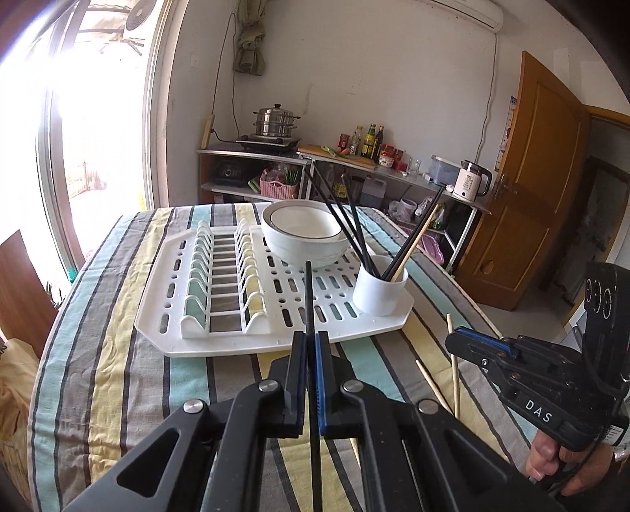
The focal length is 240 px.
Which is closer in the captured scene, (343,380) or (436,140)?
(343,380)

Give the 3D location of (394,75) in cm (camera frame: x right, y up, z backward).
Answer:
(56.7, 137.3, -116.1)

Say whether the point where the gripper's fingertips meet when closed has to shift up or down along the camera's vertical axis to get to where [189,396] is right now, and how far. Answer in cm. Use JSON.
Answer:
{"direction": "down", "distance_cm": 9.0}

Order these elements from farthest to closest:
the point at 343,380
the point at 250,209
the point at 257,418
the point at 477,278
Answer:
the point at 477,278
the point at 250,209
the point at 343,380
the point at 257,418

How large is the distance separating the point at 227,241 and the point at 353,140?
1432 millimetres

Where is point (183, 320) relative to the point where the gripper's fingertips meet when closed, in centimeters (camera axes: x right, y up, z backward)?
(-14.0, -1.4, -10.4)

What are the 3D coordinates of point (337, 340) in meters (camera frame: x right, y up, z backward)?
(0.031, -0.077, -0.283)

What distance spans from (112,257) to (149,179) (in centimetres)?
103.9

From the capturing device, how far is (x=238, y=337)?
268 millimetres

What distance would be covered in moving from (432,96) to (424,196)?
2.541 feet

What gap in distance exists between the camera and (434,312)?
37.3 centimetres

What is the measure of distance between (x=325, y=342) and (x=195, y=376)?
192mm

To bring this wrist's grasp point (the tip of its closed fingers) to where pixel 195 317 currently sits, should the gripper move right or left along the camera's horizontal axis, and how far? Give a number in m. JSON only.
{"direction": "left", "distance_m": 0.140}

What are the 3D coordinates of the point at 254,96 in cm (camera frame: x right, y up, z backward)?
(-42.9, 133.3, -139.5)

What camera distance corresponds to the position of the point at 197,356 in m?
0.236

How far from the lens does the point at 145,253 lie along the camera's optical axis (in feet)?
1.221

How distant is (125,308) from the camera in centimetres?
26.8

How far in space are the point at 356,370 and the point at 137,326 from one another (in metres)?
0.270

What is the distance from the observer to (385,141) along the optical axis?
145.2 centimetres

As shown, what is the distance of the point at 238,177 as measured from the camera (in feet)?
4.745

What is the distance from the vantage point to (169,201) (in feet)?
3.968

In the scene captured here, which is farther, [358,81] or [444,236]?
[444,236]

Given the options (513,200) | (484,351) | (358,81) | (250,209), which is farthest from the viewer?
(358,81)

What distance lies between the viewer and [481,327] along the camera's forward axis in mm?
358

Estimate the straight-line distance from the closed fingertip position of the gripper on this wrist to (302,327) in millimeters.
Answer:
171

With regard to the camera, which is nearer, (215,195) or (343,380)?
(343,380)

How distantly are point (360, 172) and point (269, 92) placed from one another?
908 mm
